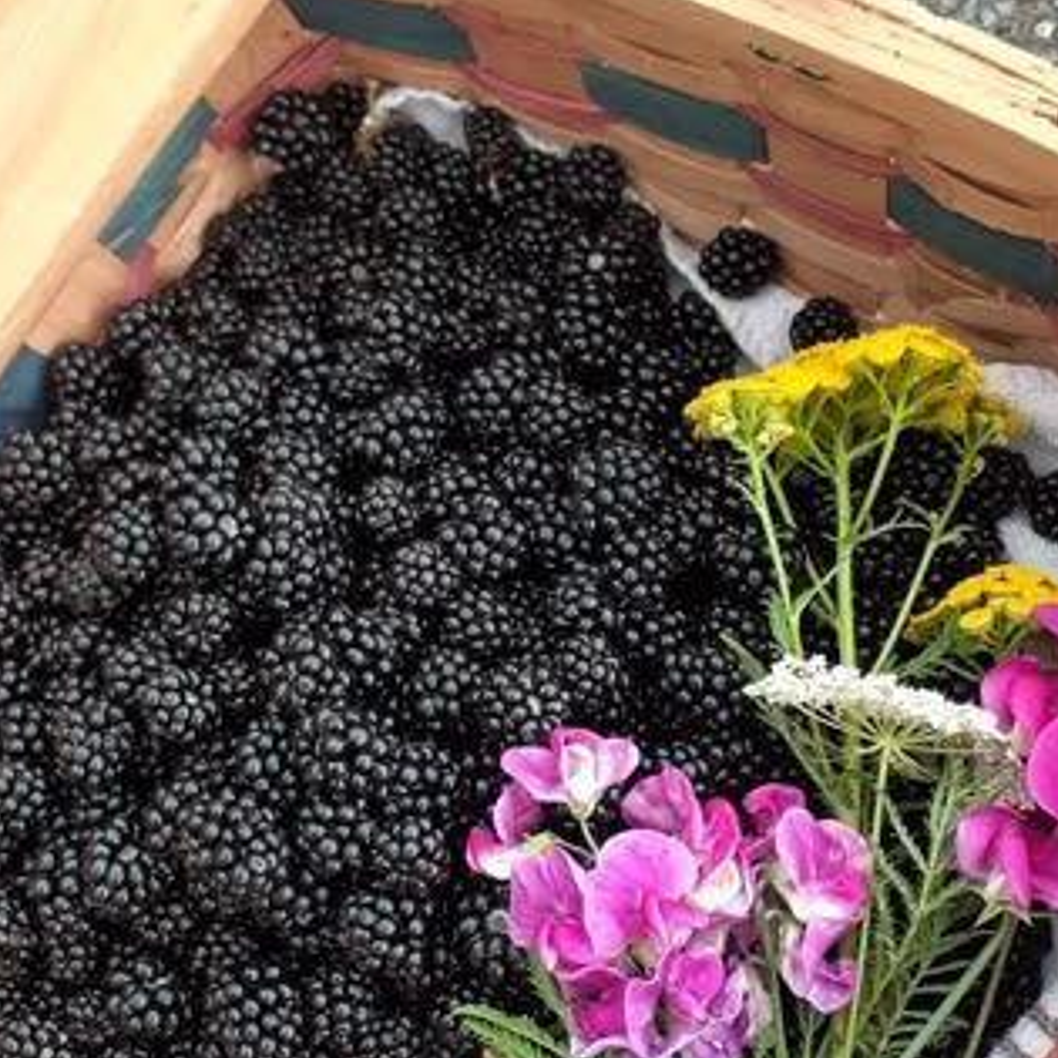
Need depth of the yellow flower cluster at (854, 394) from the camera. It's 67.8 cm away.
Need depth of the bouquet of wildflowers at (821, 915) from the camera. It's 64.4 cm away.
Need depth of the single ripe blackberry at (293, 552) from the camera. It's 68.3 cm away.
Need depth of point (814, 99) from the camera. It's 68.6 cm away.
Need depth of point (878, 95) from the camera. It's 67.2 cm away.
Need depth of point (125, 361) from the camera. It's 73.3 cm away.
